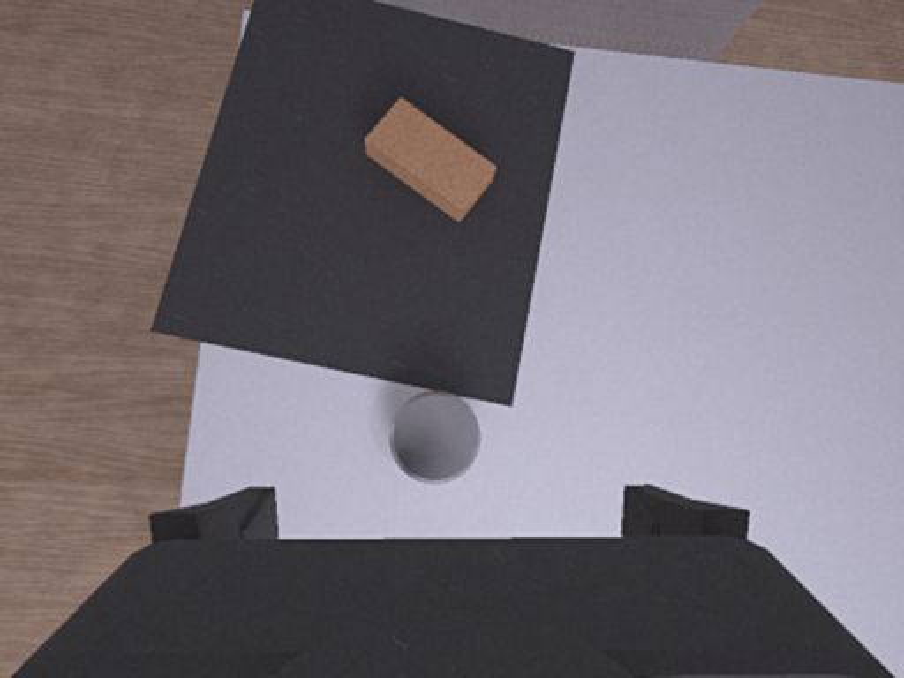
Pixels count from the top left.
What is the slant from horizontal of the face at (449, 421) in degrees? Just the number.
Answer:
0
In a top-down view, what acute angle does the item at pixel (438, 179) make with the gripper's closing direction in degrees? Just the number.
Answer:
37
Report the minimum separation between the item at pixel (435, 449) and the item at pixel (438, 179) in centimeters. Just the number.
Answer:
18.1
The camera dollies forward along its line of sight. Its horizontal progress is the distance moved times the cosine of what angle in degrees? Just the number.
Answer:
79
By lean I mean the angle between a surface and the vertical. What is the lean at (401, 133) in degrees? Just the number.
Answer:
90
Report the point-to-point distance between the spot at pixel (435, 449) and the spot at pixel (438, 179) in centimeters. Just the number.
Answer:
26.4
